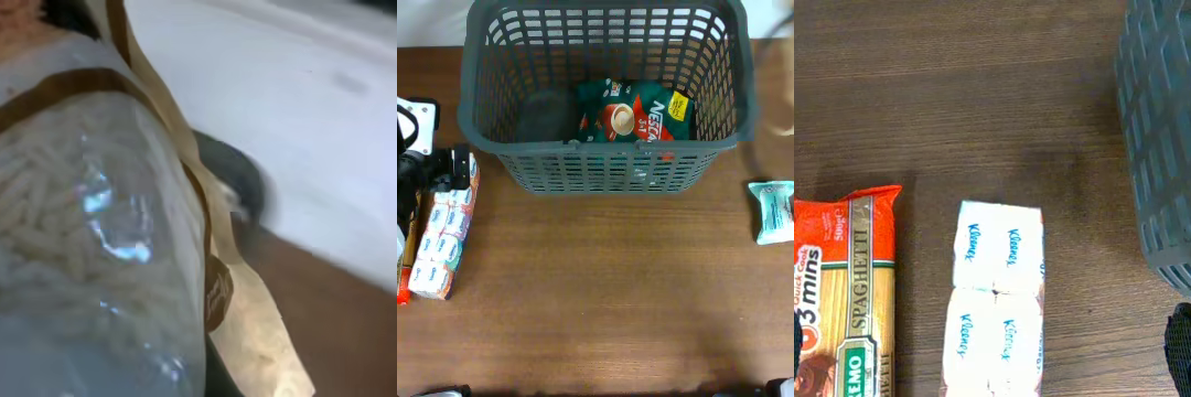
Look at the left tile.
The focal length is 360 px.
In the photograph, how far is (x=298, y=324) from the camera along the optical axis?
59.9 centimetres

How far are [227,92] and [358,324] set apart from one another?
1.443ft

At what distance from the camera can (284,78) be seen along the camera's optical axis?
0.457 meters

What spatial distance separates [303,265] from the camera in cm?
66.6

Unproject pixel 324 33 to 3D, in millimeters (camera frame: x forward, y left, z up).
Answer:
(406, -139, 182)

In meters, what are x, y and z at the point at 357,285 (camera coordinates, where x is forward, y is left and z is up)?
(0.660, -0.281, -0.156)

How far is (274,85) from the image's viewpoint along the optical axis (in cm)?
46.7

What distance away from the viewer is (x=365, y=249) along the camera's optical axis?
63.6 centimetres

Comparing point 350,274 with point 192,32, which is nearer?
point 192,32

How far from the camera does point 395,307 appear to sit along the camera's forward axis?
651 mm

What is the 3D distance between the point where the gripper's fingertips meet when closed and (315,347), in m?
0.562

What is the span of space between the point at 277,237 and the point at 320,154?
218 millimetres

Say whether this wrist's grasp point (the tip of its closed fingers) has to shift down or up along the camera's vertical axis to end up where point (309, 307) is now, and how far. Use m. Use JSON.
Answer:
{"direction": "down", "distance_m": 0.149}

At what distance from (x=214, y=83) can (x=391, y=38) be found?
210 mm

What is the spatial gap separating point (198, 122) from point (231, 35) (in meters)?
0.153

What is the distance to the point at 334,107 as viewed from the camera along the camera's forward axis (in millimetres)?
460

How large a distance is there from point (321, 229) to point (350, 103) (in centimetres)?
25.7

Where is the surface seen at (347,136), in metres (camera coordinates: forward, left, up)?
(0.484, -0.194, 0.082)

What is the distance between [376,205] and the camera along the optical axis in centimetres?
55.3

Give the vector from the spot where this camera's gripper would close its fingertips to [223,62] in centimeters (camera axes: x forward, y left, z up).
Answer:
(37.6, -4.0, 21.2)

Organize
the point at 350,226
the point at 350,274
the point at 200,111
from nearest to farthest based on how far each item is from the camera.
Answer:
the point at 200,111 → the point at 350,226 → the point at 350,274

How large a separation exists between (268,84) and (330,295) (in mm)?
384

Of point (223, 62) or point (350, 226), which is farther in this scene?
point (350, 226)

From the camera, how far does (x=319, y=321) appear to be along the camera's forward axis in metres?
0.609

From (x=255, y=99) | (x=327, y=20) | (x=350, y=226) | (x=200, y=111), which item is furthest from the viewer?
(x=350, y=226)
